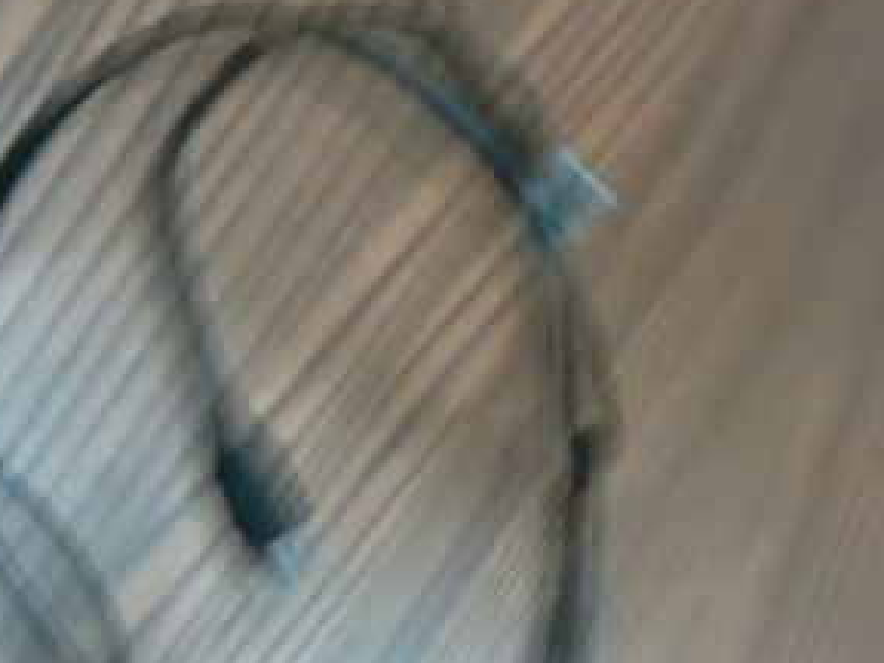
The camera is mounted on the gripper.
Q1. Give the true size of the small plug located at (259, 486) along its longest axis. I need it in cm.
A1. 3.6 centimetres

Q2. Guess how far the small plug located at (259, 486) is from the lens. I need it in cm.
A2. 25.1 centimetres

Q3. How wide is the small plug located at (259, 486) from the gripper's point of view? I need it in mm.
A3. 20 millimetres

